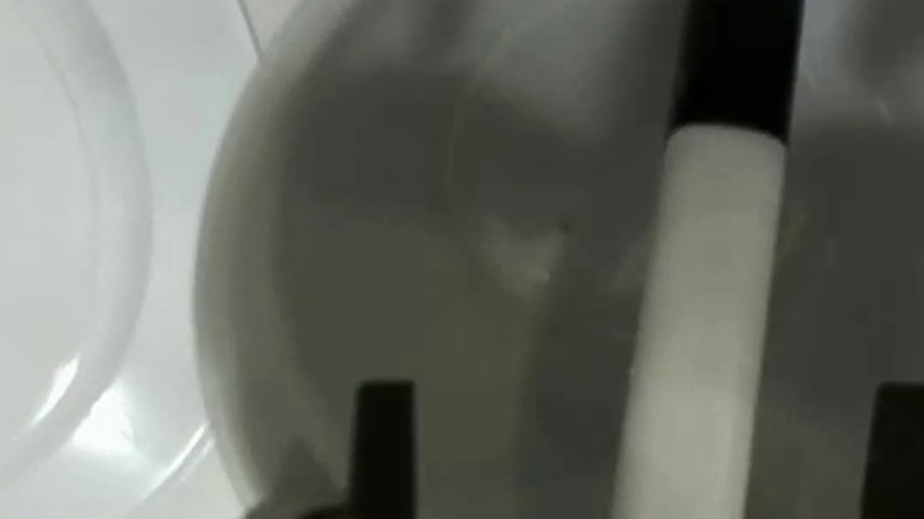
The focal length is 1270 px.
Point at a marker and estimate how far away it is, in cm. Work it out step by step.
Position in the image: (706, 275)
Endpoints: (640, 318), (766, 333)
Size in pixels = sqrt((766 - 640)**2 + (333 - 318)**2) = 127 px
True size ~ 1.7 cm
Distance = focal length * true size / size in pixels = 1270 * 1.7 / 127 = 17.0 cm
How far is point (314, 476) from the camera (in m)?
0.170
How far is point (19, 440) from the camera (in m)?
0.257
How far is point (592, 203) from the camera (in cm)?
23.3
